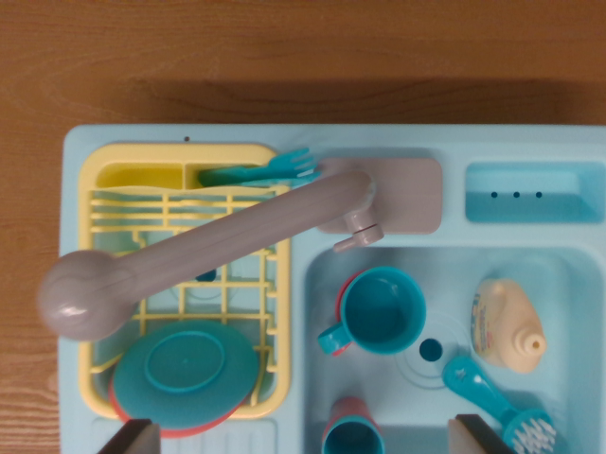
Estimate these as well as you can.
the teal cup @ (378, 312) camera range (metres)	0.430
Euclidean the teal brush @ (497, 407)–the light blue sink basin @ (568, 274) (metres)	0.113
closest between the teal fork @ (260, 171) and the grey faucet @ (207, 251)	grey faucet
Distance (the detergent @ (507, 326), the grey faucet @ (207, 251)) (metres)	0.236
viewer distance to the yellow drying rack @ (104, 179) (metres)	0.396
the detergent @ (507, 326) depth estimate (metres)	0.370
